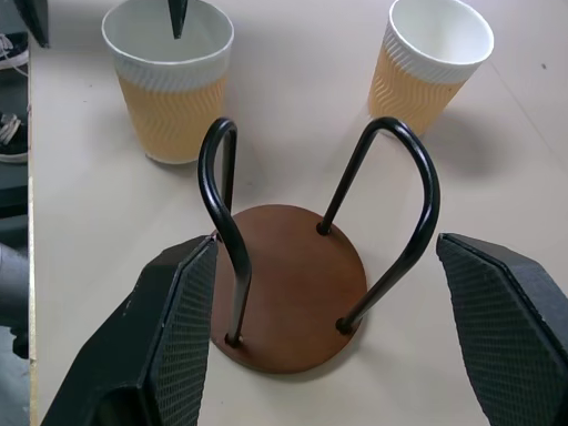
Does the spot at 183,415 or the spot at 232,403 sit farther from the camera?

spot at 232,403

depth from camera for the spot at 85,274
(Unit: centimetres)

26.1

How much farther off is the spot at 247,171 than the spot at 332,401? (Unit: centimetres)

6.7

Seen from the camera, which is farther off, the holder at 298,271 or the spot at 556,26?

spot at 556,26

